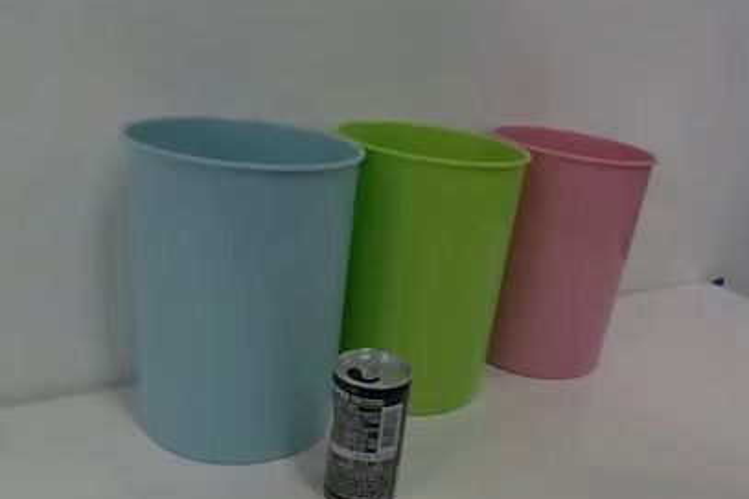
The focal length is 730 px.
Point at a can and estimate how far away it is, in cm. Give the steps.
Location: (368, 394)
Endpoints: (334, 427), (403, 436)
Size in the image = √((403 − 334)² + (436 − 427)²) = 70 px
Physical size ≈ 4.6 cm
Distance from the camera = focal length × physical size ÷ size in the image = 730 × 4.6 ÷ 70 = 48.0 cm
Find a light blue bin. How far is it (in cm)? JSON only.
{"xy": [238, 264], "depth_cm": 46.1}
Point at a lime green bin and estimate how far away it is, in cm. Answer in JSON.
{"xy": [431, 231], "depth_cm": 55.5}
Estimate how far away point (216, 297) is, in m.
0.47
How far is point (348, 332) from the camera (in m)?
0.60
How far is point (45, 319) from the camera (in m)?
0.55
